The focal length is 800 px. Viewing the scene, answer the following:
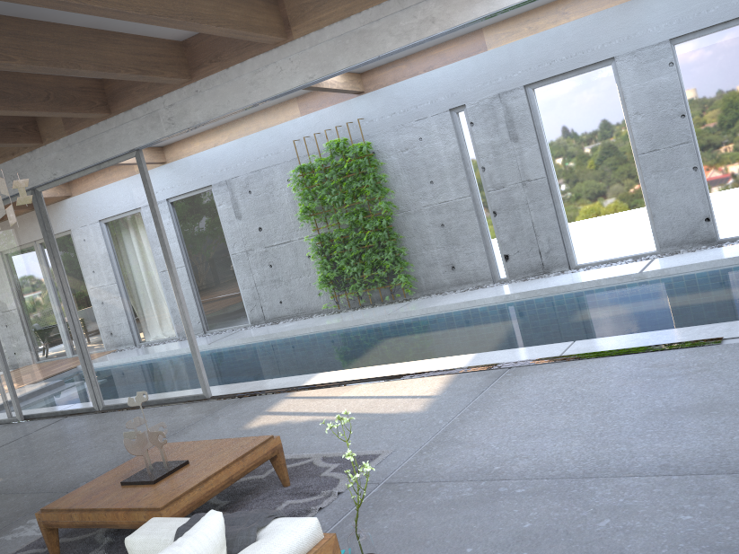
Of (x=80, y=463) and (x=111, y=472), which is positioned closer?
(x=111, y=472)

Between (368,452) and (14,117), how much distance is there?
5.74 meters

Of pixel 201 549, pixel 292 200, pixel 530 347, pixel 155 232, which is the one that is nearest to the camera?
pixel 201 549

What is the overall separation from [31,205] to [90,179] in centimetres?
111

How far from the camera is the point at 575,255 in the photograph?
1048cm

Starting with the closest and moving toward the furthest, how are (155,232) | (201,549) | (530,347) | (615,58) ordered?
1. (201,549)
2. (530,347)
3. (155,232)
4. (615,58)

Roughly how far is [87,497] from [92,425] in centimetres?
425

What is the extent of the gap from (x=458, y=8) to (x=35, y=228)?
5.91m

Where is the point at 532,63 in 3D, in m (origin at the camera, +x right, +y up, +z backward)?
(2.08, 2.73, -10.11)

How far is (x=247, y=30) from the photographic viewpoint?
20.9 feet

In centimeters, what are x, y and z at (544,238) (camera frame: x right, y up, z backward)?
(232, 51, -1056)

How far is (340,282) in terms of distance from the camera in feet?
39.9

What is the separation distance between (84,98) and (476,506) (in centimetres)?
586

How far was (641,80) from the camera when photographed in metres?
9.51

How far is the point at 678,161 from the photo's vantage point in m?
9.51

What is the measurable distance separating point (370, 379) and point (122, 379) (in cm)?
337

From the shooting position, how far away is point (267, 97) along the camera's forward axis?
23.3 ft

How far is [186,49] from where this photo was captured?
24.4 ft

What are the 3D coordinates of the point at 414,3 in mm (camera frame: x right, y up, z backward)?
(351, 2143, -6176)

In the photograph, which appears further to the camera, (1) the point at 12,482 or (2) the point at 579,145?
(2) the point at 579,145

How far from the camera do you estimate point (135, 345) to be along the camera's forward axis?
894 centimetres

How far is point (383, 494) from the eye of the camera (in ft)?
15.0

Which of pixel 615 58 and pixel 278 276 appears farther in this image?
pixel 278 276
